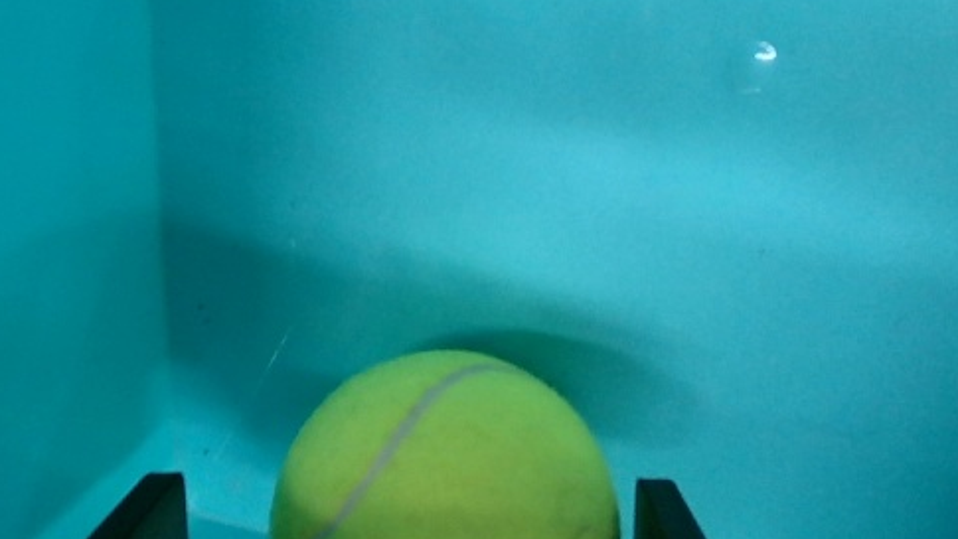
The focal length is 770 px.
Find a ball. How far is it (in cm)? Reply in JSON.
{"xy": [447, 516], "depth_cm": 13.3}
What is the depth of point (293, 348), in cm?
17.9
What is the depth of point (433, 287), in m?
0.17
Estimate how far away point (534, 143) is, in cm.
14.8
